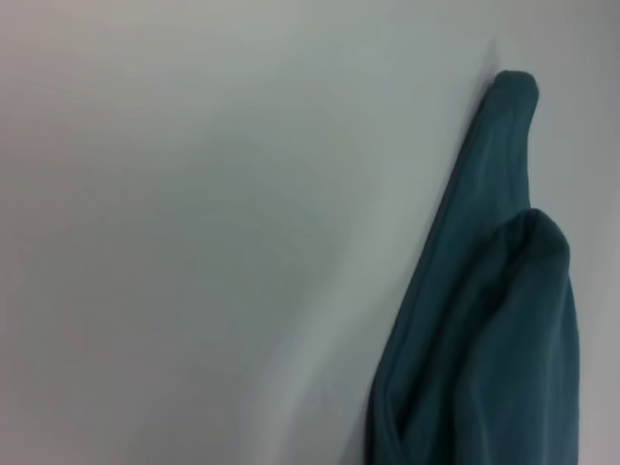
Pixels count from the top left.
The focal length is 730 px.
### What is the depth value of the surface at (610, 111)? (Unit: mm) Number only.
639

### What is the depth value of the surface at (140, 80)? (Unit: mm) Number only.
115

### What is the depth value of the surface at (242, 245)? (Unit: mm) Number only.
142

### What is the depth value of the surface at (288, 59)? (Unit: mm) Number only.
155

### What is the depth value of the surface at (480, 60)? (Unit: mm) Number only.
286

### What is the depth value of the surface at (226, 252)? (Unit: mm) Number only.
137

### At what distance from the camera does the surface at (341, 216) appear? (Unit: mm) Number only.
180

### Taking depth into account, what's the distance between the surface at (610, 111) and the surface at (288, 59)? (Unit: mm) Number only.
554

